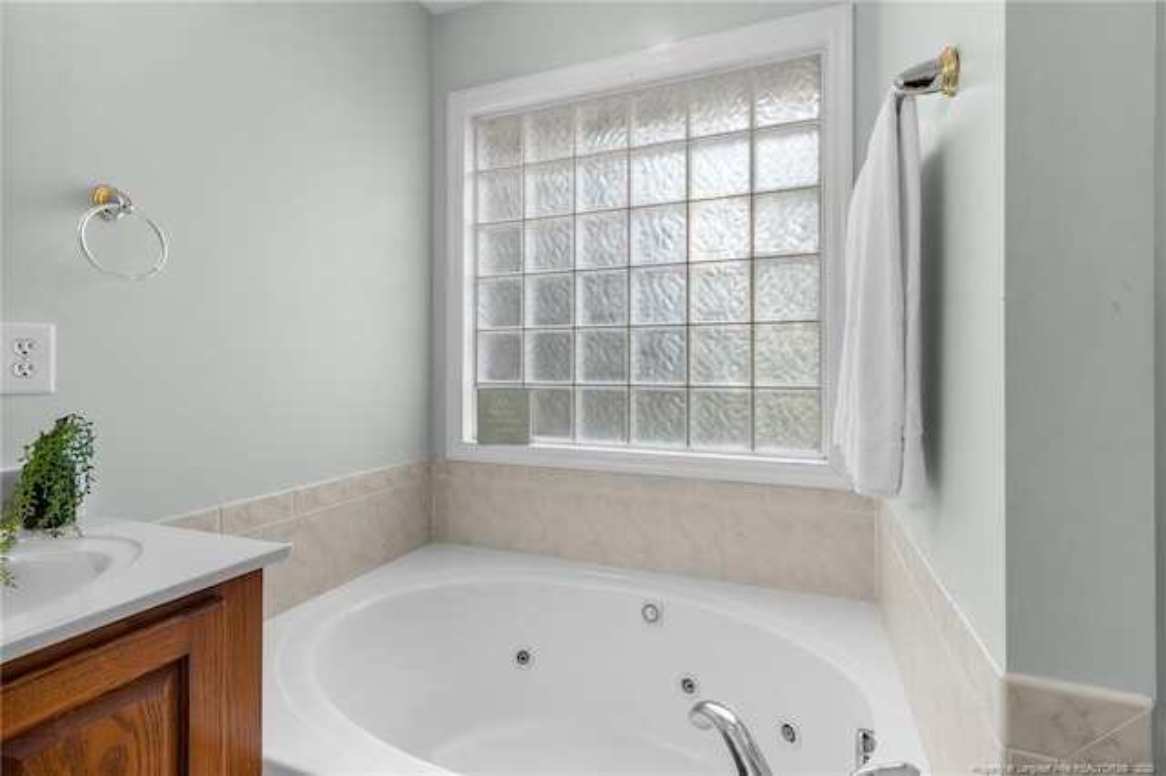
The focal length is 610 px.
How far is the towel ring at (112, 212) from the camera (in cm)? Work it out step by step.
Edge pixels: (115, 187), (115, 277)
Physical span ≈ 17.5 cm
Apparent span = 277 − 187 = 90 px
Depth = focal length × physical span / apparent span = 610 × 17.5 / 90 = 118.6 cm
